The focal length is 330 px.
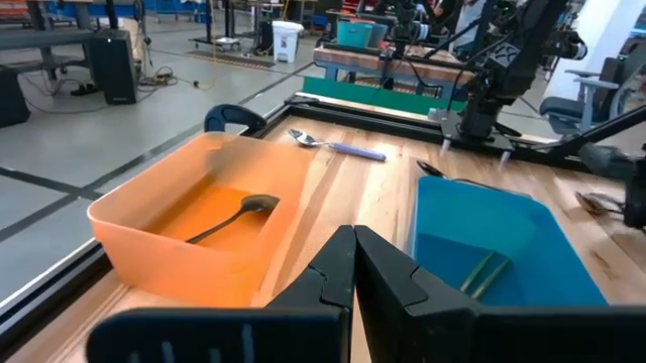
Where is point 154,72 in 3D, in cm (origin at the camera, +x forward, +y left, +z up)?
(402.5, 211.5, 139.3)

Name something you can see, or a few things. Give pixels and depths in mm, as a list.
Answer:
- orange bin [202,218]: 340 mm
- black spoon [234,216]: 344 mm

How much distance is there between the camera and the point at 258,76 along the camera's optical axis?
4.553 metres

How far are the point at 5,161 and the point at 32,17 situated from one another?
1.991 m

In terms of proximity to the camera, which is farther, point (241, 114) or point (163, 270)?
point (241, 114)

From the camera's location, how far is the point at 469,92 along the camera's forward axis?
0.606 meters

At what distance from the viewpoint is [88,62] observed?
3.242m

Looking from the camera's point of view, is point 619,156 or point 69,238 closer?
point 619,156

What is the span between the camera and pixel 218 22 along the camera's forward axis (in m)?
5.757

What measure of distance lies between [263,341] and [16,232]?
6.721 ft

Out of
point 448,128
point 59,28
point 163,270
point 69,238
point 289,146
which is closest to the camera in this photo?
point 163,270

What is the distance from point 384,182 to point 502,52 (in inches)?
12.19

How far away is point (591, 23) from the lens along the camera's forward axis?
341.8 centimetres

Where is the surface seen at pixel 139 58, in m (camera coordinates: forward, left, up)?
(3.843, 2.202, 1.488)

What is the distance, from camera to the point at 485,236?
1.147ft

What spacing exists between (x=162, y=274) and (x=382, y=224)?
0.764 feet

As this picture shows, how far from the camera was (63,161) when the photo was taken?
207.6 centimetres

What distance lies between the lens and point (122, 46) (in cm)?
297.9
